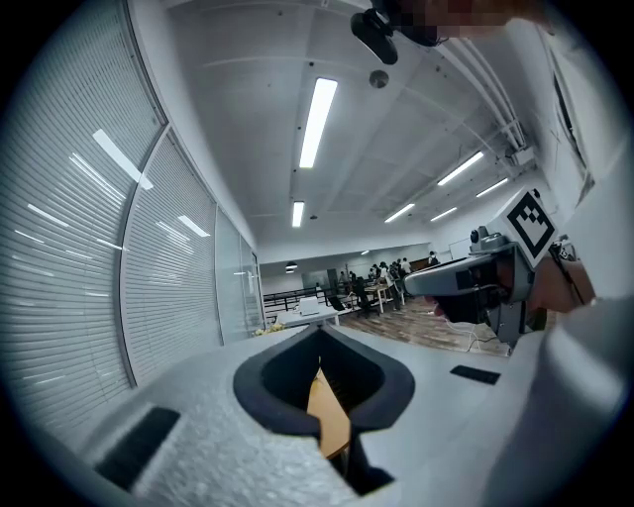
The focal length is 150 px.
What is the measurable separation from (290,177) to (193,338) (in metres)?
3.40

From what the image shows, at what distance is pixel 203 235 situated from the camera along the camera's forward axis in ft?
4.19

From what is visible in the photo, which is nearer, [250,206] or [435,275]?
[435,275]

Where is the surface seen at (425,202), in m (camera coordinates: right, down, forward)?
(4.386, -2.015, 5.115)

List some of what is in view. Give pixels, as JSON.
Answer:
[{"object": "tabletop", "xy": [332, 421]}]

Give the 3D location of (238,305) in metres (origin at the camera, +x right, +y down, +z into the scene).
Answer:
(-1.216, 0.826, 2.082)

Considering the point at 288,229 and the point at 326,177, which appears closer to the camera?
the point at 326,177

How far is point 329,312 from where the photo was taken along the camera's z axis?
2.43 meters

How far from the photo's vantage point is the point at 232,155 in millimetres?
2264

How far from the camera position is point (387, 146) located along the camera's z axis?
105.76 inches

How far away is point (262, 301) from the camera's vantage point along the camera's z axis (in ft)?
14.75

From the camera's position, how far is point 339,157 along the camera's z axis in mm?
2971

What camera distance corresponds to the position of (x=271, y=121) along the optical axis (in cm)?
184.6

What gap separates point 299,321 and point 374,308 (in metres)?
3.26

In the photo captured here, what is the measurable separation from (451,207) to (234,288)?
25.511 feet

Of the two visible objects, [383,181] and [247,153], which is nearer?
[247,153]

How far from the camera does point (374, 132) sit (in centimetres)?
234.2

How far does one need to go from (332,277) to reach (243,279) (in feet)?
11.98
